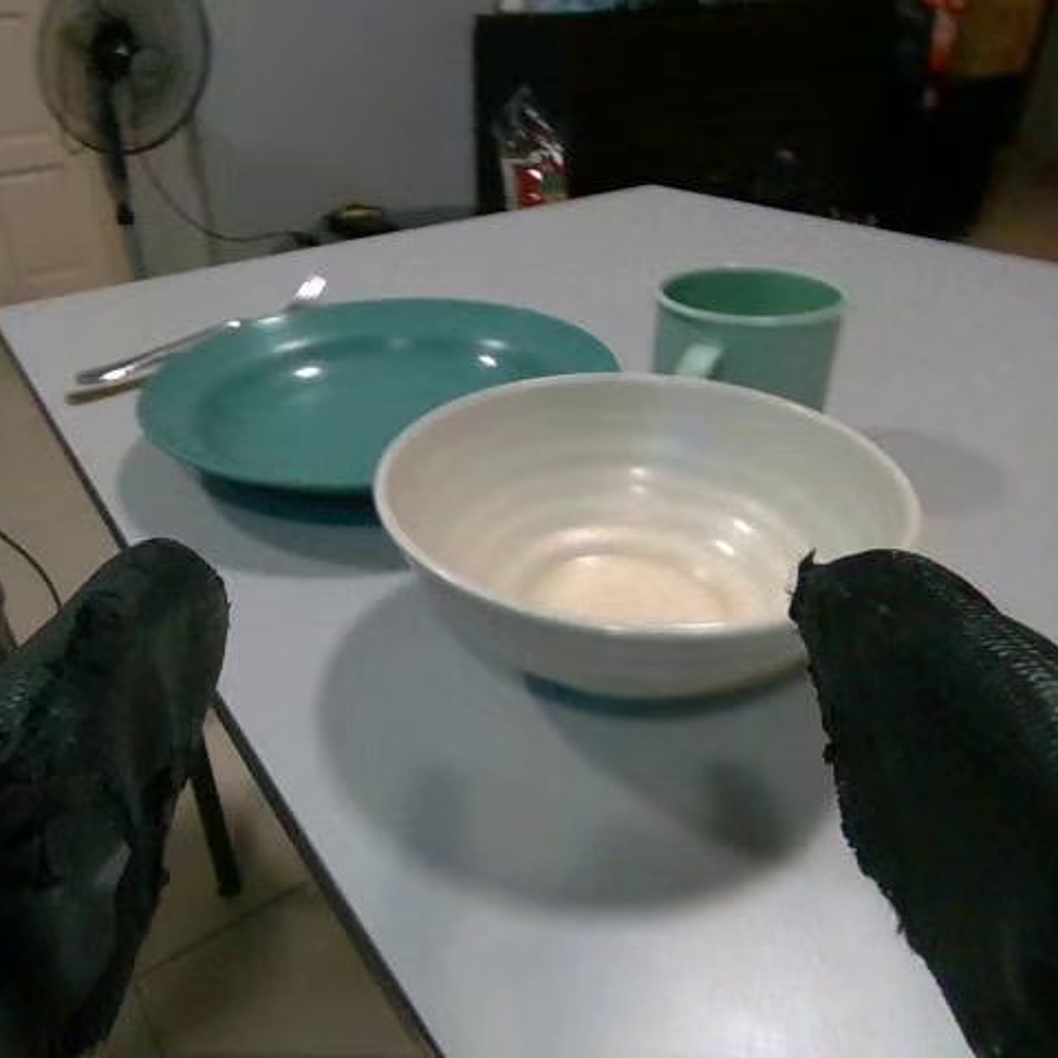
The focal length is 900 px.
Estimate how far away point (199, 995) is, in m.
0.857
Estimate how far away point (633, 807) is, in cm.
24.4
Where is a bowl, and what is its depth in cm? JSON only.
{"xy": [640, 519], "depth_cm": 31.7}
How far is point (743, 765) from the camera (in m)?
0.251
